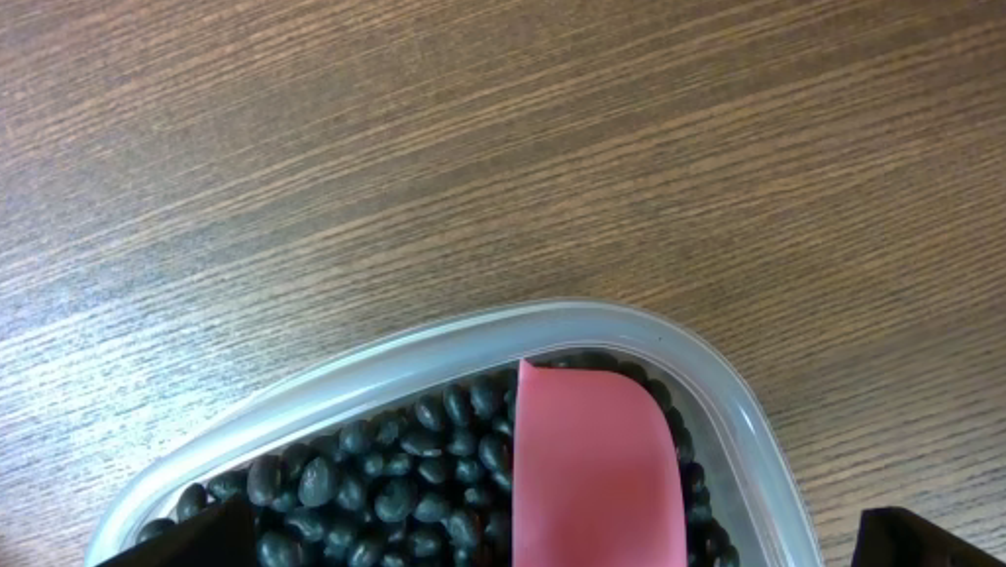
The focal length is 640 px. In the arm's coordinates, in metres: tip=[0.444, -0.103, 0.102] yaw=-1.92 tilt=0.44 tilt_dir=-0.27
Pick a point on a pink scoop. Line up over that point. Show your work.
Pink scoop: at (599, 501)
Where the gripper would land: (571, 473)
Gap right in the image ~ 0.006 m
Gap up in the image ~ -0.005 m
Image right, in the arm's axes = (cos(yaw), sin(yaw)) = (cos(-1.92), sin(-1.92)) = (-0.342, -0.940)
Image up, in the arm's axes = (-sin(yaw), cos(yaw)) = (0.940, -0.342)
Move = gap right * image right + gap up * image up = 0.006 * (-0.342, -0.940) + (-0.005) * (0.940, -0.342) = (-0.007, -0.004) m
Goal = tip + move = (0.444, -0.103) + (-0.007, -0.004) = (0.437, -0.107) m
Length of the move = sqrt((-0.007)**2 + (-0.004)**2) = 0.008 m
Lined up to begin with (within 0.02 m)? 0.008 < 0.02, so yes
